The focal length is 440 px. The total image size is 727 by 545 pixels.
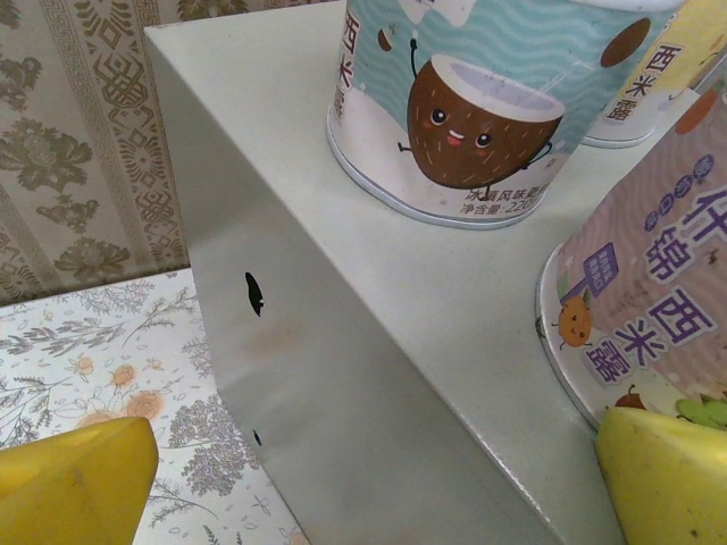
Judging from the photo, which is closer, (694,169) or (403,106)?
(694,169)

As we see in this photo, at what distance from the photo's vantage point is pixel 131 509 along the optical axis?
0.283 feet

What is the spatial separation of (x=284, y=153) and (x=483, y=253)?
0.063 metres

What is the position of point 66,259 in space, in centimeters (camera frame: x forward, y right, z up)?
(44.1, -30.3, 1.4)

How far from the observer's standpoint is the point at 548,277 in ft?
0.369

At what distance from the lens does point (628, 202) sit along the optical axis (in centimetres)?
8.5

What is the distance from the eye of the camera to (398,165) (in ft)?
0.374

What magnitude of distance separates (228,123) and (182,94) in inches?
1.13

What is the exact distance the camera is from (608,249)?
0.090 meters

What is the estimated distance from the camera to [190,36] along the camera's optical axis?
0.488 feet

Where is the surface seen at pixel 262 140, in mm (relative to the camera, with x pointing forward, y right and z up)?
(128, -30, 38)

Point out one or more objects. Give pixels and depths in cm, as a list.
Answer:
- pink can (648, 308): 8.1 cm

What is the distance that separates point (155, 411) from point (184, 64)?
35.7 cm

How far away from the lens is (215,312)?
0.258 m

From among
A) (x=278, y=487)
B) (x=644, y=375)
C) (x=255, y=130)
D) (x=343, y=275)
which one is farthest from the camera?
(x=278, y=487)

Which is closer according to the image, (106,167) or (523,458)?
(523,458)

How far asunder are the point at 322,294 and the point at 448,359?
0.041 m

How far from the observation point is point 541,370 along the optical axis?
0.339 ft
